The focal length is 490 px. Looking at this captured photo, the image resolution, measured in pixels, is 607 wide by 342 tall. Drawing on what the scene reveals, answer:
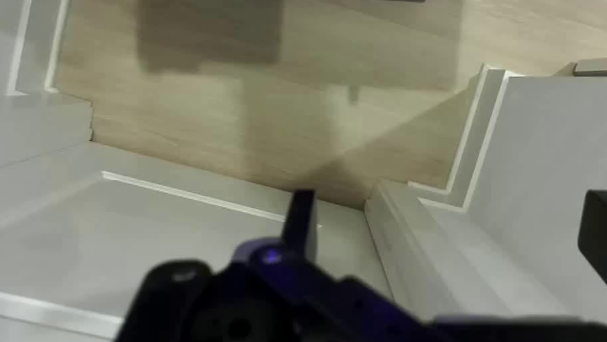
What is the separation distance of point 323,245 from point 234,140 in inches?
21.75

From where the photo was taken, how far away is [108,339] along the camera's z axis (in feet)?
1.881

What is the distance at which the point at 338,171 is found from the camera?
1.498 meters

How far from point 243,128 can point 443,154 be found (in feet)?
2.001

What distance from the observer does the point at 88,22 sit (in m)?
1.445

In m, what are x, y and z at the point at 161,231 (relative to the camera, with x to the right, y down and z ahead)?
(-0.256, 0.110, 0.933)

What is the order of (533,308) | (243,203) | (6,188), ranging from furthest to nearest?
(243,203) > (6,188) > (533,308)

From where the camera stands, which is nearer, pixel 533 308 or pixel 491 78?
pixel 533 308

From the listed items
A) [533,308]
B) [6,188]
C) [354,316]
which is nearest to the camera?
[354,316]

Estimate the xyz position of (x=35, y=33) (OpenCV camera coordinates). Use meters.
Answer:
(-0.693, -0.360, 1.351)

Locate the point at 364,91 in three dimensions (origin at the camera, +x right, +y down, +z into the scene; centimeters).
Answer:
(18.4, -23.8, 145.3)

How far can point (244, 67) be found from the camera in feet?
4.765

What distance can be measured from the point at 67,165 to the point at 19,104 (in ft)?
0.544

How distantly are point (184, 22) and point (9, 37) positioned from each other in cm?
41.9

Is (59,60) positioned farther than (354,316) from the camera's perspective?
Yes

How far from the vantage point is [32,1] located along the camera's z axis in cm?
129.7

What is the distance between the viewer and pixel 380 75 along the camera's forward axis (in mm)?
1442

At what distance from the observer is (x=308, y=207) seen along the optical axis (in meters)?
0.143

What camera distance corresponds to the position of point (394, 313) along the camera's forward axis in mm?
89

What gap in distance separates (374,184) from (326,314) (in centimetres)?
142.7

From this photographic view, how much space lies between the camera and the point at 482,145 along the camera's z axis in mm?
1346

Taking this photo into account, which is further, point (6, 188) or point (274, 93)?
point (274, 93)

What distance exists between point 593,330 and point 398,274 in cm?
83.6
